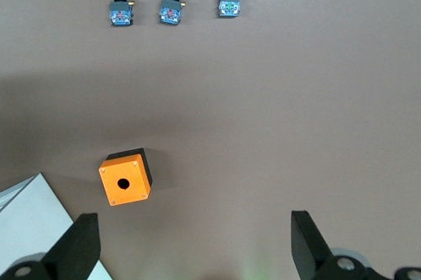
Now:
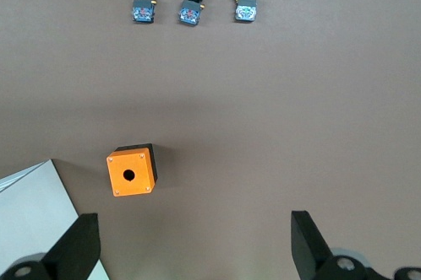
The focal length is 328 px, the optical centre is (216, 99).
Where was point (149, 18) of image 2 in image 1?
[128, 21]
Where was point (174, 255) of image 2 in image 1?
[176, 253]
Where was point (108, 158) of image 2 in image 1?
[100, 169]
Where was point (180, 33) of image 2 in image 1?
[162, 33]
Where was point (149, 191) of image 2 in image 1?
[145, 197]
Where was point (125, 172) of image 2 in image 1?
[119, 181]
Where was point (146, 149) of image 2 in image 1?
[138, 156]
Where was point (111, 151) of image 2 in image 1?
[102, 159]
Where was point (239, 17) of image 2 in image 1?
[223, 13]
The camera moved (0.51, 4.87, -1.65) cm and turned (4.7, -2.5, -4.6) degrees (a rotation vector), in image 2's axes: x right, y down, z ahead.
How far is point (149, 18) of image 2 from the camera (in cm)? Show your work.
Same point in image 1: (128, 21)
Lens distortion: small
Without the rotation = (128, 21) rotated by (-4.7, 2.5, 4.6) degrees = (150, 44)
Disparity in y = 44 − 18 = 26 px
Pixels from centre = 44 − 99 = -55 px
Depth = (focal length × move down − pixels from centre × move ahead) / disparity = (328 × 4.87 − (-55) × (-1.65)) / 26 = (1597.36 − 90.75) / 26 = 1506.61 / 26 = 57.9 cm
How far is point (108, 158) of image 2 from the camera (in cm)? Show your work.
Same point in image 1: (100, 169)
Lens distortion: small
Without the rotation = (100, 169) rotated by (-4.7, 2.5, 4.6) degrees = (107, 187)
Disparity in y = 187 − 158 = 29 px
Pixels from centre = 187 − 99 = 88 px
Depth = (focal length × move down − pixels from centre × move ahead) / disparity = (328 × 4.87 − 88 × (-1.65)) / 29 = (1597.36 − (-145.2)) / 29 = 1742.56 / 29 = 60.1 cm
